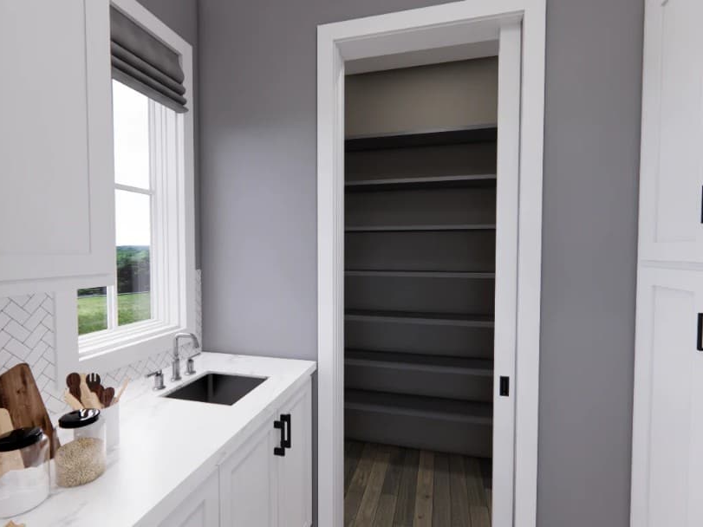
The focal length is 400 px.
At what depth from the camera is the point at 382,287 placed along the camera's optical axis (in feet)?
9.99

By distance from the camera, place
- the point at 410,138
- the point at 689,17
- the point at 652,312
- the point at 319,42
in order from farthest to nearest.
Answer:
the point at 410,138 → the point at 319,42 → the point at 652,312 → the point at 689,17

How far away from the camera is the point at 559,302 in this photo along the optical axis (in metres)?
1.62

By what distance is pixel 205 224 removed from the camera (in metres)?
1.98

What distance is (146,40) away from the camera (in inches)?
61.5

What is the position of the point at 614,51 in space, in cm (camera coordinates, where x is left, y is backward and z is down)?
(-98, -154, -80)

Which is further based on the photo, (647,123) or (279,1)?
(279,1)

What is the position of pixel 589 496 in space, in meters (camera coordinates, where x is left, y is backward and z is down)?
(-0.93, -1.61, 0.91)

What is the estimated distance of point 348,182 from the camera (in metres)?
2.74

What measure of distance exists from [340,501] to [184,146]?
186 centimetres

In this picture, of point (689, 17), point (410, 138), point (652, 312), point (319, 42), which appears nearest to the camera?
point (689, 17)

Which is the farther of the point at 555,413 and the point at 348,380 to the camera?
the point at 348,380

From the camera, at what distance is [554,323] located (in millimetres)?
1619

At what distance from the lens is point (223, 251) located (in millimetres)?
1965

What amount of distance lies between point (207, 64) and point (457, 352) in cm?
240

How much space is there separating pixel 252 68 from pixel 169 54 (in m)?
0.37

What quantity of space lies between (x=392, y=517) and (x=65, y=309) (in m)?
1.97

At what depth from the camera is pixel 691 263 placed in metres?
1.17

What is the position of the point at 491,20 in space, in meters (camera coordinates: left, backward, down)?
(-0.56, -1.63, -0.98)

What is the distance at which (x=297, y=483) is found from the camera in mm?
1682

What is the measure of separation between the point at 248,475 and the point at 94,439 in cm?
53

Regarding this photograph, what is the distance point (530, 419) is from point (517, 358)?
9.7 inches
